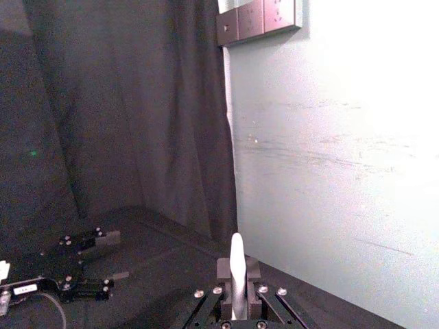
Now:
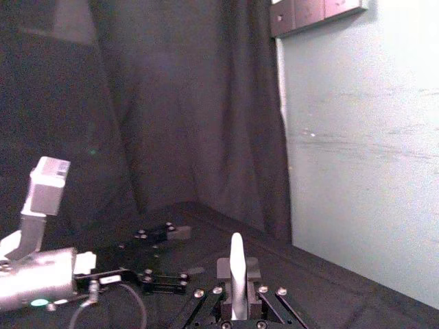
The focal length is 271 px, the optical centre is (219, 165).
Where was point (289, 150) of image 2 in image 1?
[235, 155]
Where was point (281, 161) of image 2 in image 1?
[227, 165]
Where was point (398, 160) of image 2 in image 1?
[328, 167]
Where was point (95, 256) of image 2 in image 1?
[8, 265]
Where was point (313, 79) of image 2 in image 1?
[256, 87]
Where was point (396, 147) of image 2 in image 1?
[327, 154]
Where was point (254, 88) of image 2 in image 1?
[201, 94]
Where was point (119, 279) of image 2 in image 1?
[34, 288]
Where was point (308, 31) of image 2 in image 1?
[252, 42]
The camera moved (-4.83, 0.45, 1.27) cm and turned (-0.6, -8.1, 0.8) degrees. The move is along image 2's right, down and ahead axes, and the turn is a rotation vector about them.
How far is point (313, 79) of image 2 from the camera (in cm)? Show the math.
Same point in image 1: (256, 87)
Lens distortion: small
With the camera's turn undone = (256, 87) rotated by (0.6, 8.1, -0.8) degrees = (295, 81)
Shift in x = 295 - 313 = -18 px
Pixels from centre = 295 - 219 = 76 px
Depth = (focal length · move right - pixels from centre · move ahead) / shift = (271 · (-4.83) - 76 · 1.27) / (-18) = (-1308.93 - 96.52) / (-18) = -1405.45 / (-18) = 78.1 cm
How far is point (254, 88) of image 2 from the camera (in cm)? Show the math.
Same point in image 1: (201, 94)
Lens distortion: small
With the camera's turn undone = (201, 94) rotated by (0.6, 8.1, -0.8) degrees = (238, 91)
Shift in x = 238 - 254 = -16 px
Pixels from centre = 238 - 219 = 19 px
Depth = (focal length · move right - pixels from centre · move ahead) / shift = (271 · (-4.83) - 19 · 1.27) / (-16) = (-1308.93 - 24.13) / (-16) = -1333.06 / (-16) = 83.3 cm
